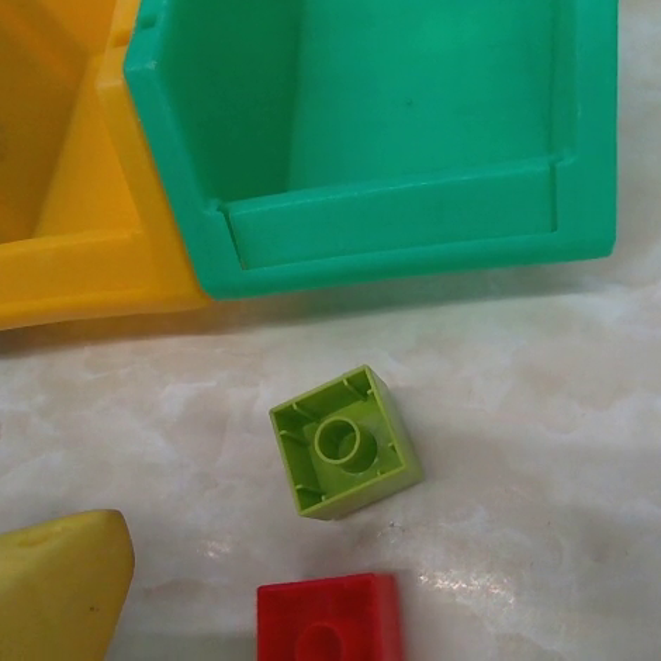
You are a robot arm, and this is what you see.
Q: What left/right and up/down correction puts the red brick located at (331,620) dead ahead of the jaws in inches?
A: You'd go 0.7 inches to the left and 1.9 inches down.
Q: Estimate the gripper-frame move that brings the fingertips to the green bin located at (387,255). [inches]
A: Move the gripper 0.1 inches to the left, 0.9 inches up and 3.2 inches forward.
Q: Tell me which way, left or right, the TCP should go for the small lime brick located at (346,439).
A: That's left.
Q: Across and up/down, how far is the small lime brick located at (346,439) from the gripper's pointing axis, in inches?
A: The alignment correction needed for the small lime brick located at (346,439) in the gripper frame is 0.6 inches to the left and 1.0 inches down.
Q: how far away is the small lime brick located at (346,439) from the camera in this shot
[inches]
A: I'd estimate 6.3 inches.
